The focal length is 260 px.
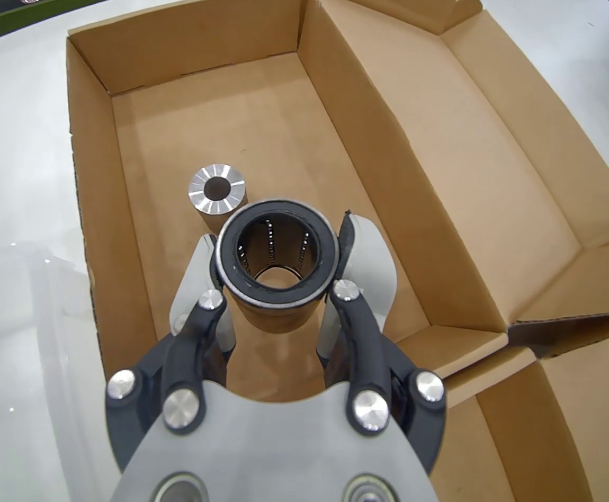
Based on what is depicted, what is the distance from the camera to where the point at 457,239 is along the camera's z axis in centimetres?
15.8

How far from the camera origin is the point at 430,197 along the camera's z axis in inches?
6.53

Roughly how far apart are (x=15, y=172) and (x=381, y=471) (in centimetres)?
34.3

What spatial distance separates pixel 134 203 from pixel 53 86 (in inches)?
7.25

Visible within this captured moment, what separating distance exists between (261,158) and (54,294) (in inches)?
8.03

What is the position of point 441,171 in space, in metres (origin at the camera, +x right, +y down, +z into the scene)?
(0.092, -0.054, 0.170)

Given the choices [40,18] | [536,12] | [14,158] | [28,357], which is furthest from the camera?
[536,12]

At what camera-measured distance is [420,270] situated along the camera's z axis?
0.20 metres

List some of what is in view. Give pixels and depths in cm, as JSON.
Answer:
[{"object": "bearing", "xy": [274, 295], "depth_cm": 9.9}, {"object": "small metal sleeve", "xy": [206, 199], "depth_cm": 15.8}]

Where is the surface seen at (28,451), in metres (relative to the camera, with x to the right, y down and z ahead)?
(-0.199, 0.148, 0.157)

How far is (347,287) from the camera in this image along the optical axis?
9.2cm

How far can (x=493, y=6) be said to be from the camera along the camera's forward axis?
1.32 metres

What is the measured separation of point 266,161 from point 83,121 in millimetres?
140

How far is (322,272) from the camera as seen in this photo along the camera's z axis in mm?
104

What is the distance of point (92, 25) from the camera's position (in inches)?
6.48

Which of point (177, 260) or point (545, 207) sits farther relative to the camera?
point (545, 207)

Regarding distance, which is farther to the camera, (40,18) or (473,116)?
(40,18)

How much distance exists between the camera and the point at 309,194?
22.1cm
